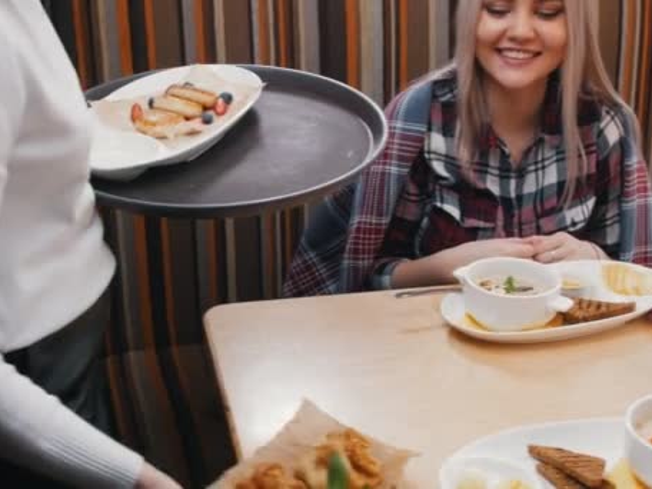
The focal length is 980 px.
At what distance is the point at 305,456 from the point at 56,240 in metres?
0.34

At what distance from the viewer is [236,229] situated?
2057 mm

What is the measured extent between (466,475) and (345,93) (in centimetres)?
69

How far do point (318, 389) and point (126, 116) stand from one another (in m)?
0.55

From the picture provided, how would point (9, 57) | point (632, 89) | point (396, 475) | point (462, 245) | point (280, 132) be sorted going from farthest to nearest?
point (632, 89) > point (462, 245) > point (280, 132) > point (396, 475) > point (9, 57)

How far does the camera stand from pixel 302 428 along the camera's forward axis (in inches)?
42.4

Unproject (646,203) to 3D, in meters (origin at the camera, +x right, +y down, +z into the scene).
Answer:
(0.59, -0.07, 1.80)

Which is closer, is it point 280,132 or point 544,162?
point 280,132

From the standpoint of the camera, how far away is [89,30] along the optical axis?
6.10 feet

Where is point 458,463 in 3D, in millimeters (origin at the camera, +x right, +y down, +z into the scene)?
(138, 229, 1029)

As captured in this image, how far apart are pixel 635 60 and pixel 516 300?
1061mm

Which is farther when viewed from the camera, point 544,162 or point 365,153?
point 544,162

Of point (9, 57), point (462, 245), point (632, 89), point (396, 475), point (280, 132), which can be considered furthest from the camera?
point (632, 89)

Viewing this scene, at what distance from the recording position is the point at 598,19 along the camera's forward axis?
1888 millimetres

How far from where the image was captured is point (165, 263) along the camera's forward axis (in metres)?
2.04

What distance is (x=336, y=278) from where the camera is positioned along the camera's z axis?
6.21 feet

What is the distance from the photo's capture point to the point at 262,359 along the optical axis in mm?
1251

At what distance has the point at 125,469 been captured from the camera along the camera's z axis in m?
0.88

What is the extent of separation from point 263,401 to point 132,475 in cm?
30

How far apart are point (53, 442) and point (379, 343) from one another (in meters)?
0.54

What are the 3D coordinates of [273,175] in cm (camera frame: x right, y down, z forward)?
(-7, -9, 129)

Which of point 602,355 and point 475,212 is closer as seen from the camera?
point 602,355

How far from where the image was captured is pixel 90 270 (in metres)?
1.05
